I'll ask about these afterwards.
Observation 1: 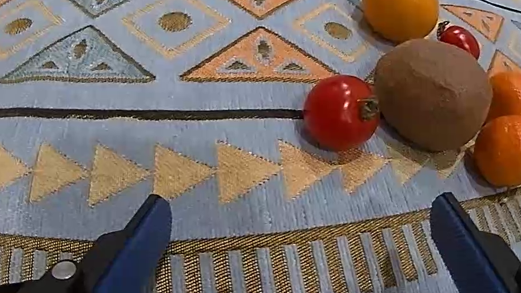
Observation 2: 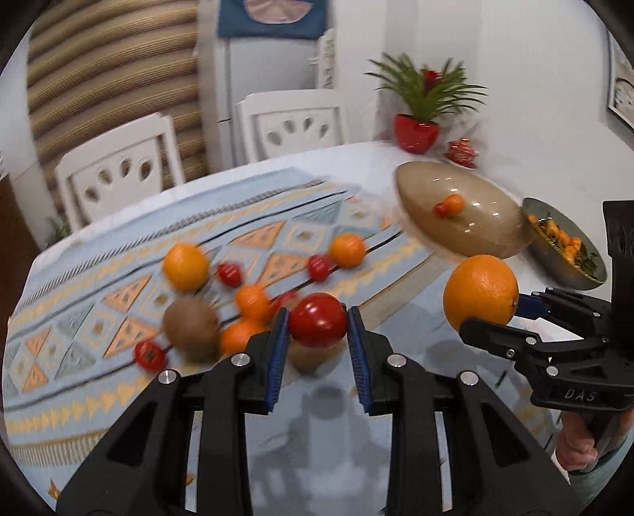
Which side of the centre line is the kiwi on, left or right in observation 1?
right
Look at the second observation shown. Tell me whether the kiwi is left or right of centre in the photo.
left
